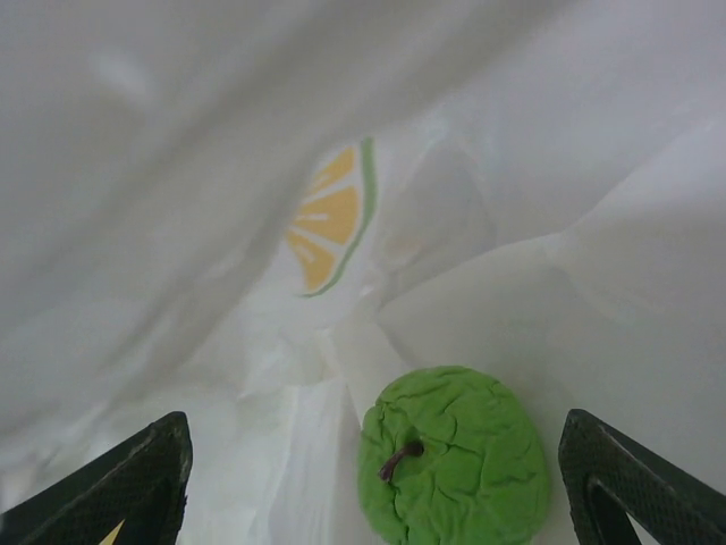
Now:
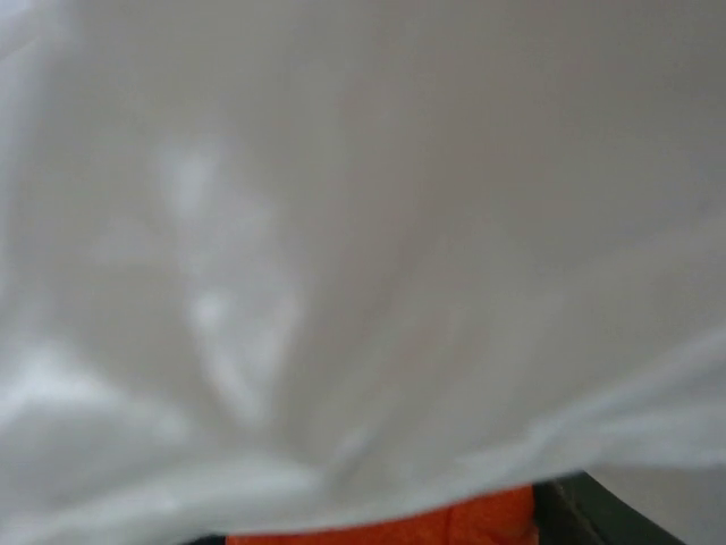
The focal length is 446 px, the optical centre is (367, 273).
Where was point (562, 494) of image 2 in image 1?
on the gripper
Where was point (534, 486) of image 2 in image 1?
on the gripper
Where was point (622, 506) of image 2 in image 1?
on the gripper
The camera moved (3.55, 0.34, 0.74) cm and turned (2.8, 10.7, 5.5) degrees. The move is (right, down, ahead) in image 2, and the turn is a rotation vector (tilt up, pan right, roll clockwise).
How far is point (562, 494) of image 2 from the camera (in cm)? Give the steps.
In image 1: it moves with the camera, so can't triangulate
Depth: about 6.5 cm
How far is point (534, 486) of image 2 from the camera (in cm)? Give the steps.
In image 1: it moves with the camera, so can't triangulate
Depth: about 7.5 cm
